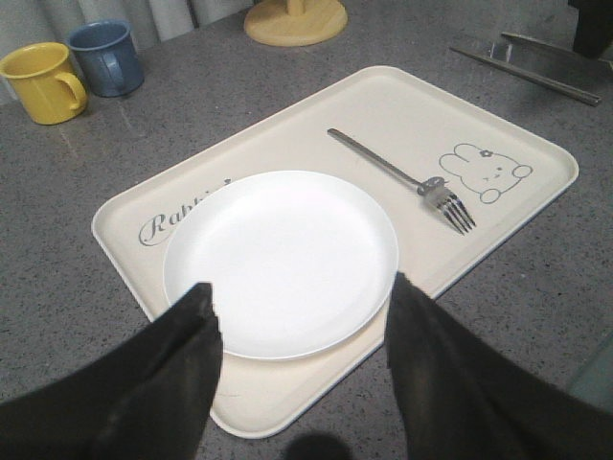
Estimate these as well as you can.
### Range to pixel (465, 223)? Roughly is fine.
roughly 39 centimeters

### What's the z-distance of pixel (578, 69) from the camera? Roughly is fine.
roughly 54 centimeters

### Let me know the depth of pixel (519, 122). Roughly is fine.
roughly 48 centimeters

